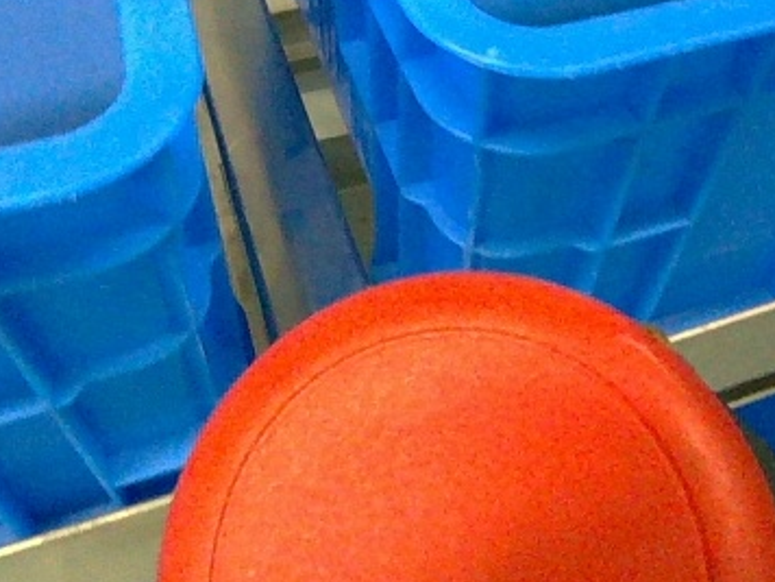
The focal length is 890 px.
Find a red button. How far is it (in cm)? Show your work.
Pixel: (475, 506)
Endpoints: (179, 488), (767, 488)
Span in pixels = 767 - 179 = 588 px
True span ≈ 4.4 cm
Depth = focal length · true span / span in pixels = 890 · 4.4 / 588 = 6.7 cm
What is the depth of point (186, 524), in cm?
6.5
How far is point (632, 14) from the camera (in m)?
0.186
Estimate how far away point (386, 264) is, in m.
0.318
